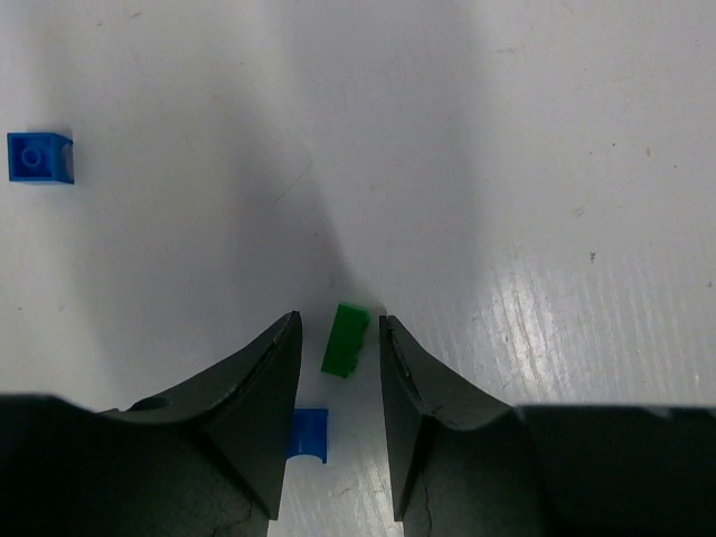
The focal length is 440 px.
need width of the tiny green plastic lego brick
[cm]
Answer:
About 1.1 centimeters
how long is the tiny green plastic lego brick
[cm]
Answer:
About 2.4 centimeters
